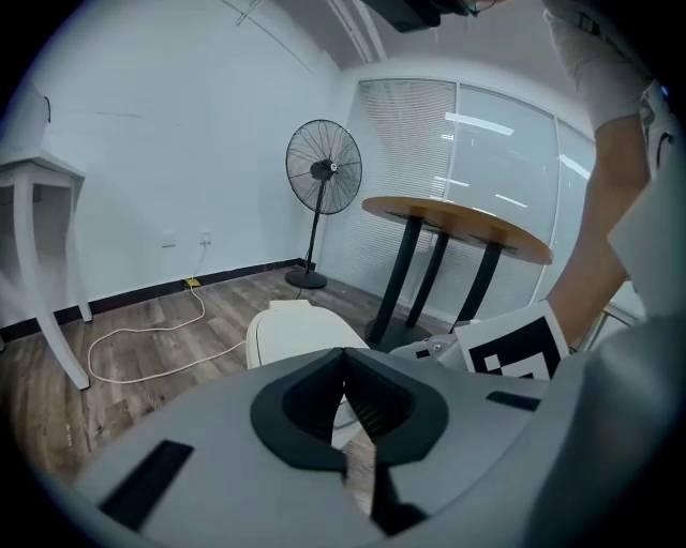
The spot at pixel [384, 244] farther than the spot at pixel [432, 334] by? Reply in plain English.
In this image, the spot at pixel [384, 244] is behind the spot at pixel [432, 334] by roughly 0.39 m.

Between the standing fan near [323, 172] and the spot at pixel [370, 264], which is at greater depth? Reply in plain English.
Of the standing fan near [323, 172] and the spot at pixel [370, 264], the more distant from the viewpoint is the spot at pixel [370, 264].

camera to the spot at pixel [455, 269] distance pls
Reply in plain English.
Relative to the camera, the spot at pixel [455, 269] sits at a depth of 1.32 m.

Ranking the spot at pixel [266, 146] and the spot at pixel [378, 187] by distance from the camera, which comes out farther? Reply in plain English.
Of the spot at pixel [266, 146] and the spot at pixel [378, 187], the one sitting further away is the spot at pixel [378, 187].

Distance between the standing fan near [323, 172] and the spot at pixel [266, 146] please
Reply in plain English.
The 3D distance between the standing fan near [323, 172] and the spot at pixel [266, 146] comes to 0.56 m.

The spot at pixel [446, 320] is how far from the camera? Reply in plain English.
Looking through the camera, the spot at pixel [446, 320] is about 1.42 m away.

